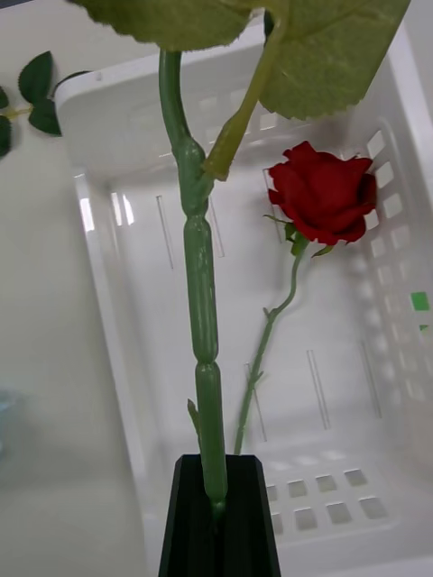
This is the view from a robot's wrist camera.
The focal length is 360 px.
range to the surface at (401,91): 0.24 m.
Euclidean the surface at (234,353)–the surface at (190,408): 0.07 m.
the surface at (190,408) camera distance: 0.33 m.
